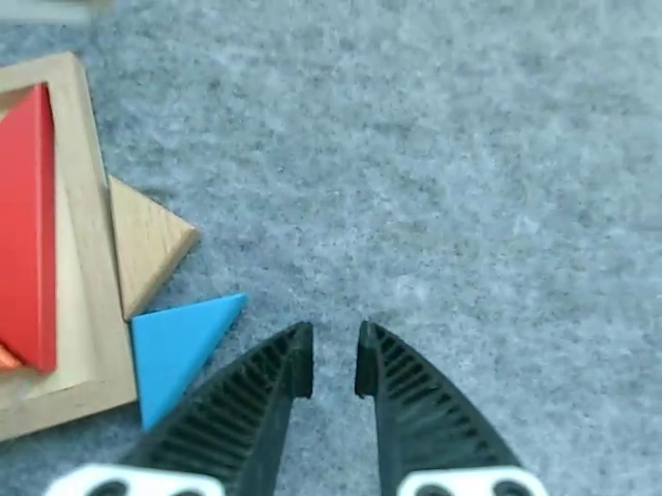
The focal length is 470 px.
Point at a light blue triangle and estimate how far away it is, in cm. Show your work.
Location: (177, 346)
Edges: (132, 317), (200, 366)
Size in the image = √((200 - 132)² + (366 - 317)²) = 84 px
Physical size ≈ 2.5 cm
Distance = focal length · physical size / size in the image = 470 · 2.5 / 84 = 14.0 cm
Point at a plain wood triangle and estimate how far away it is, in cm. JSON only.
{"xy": [146, 243], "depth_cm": 14.3}
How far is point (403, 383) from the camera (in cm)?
10.0
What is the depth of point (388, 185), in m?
0.16
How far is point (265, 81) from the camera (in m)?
0.17
